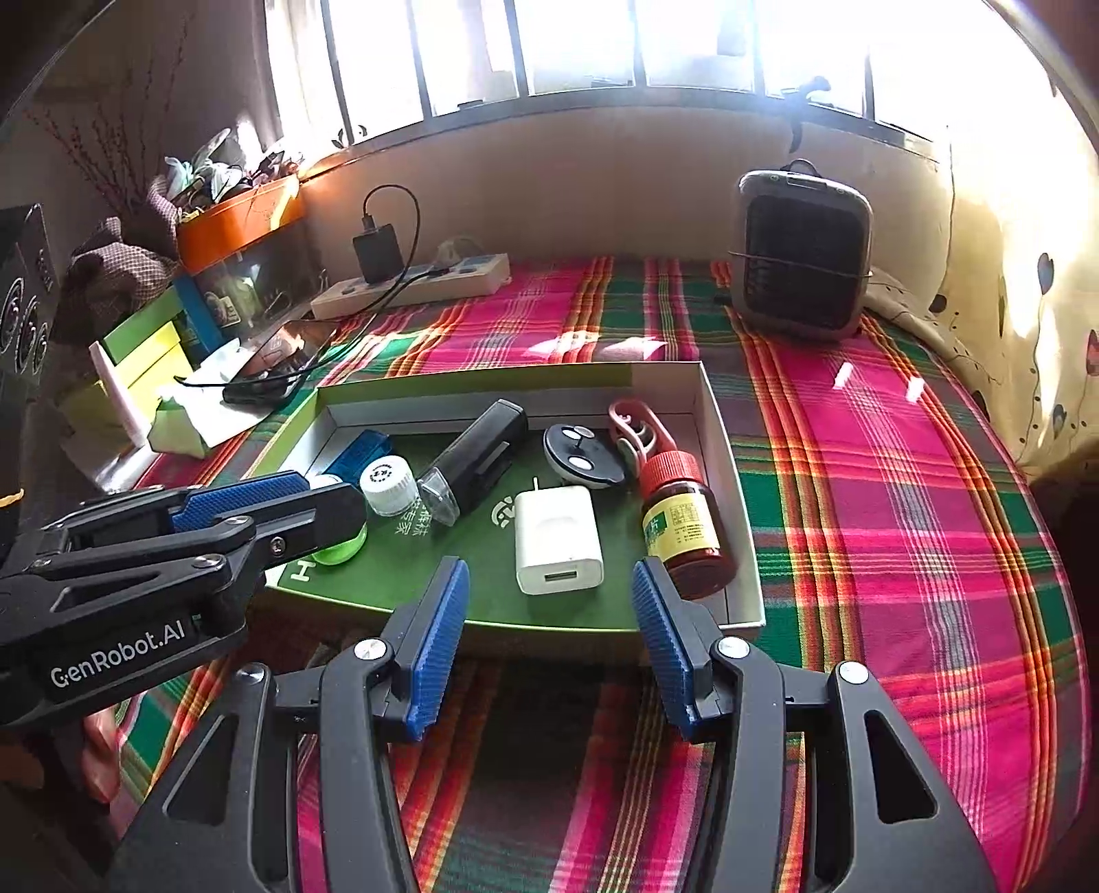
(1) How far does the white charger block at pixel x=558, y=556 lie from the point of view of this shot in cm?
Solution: roughly 15.4 centimeters
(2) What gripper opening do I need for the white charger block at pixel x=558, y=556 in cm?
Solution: roughly 3.2 centimeters
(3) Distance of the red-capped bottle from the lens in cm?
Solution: roughly 14.6 centimeters
